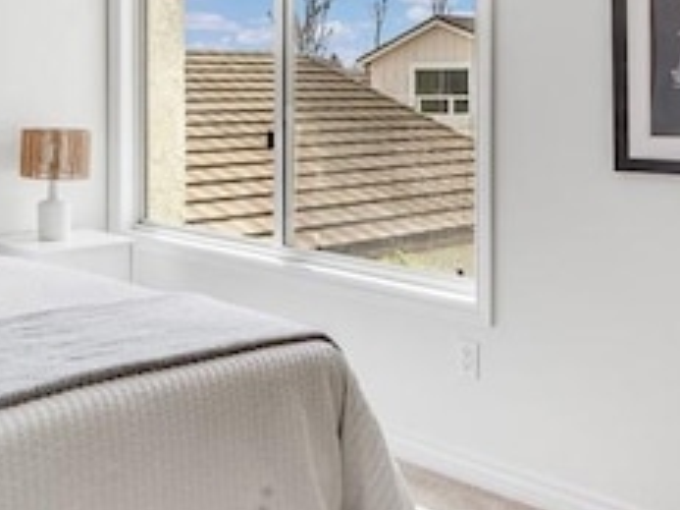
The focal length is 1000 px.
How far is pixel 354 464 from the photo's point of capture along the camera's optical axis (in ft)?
7.95

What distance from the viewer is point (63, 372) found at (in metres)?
1.92

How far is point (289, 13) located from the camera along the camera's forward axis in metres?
3.74

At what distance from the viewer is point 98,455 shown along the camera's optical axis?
187 cm

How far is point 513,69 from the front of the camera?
9.95 ft

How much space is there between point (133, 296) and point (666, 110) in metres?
1.43

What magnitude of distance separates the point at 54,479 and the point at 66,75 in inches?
102

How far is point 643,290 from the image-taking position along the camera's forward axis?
2.89 metres

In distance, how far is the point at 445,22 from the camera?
130 inches

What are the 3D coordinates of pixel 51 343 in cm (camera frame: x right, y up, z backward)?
(-61, -19, -210)

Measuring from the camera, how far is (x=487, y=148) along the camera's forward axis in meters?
3.10

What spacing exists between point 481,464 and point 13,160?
81.4 inches

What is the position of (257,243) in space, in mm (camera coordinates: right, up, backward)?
(-328, 49, -3953)

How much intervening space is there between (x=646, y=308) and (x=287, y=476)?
115cm

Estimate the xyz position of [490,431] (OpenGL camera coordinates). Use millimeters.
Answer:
(415, -508, -3240)

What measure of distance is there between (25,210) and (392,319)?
1596 mm

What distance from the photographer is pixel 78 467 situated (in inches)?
72.4

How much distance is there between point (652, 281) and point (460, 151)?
2.32 feet
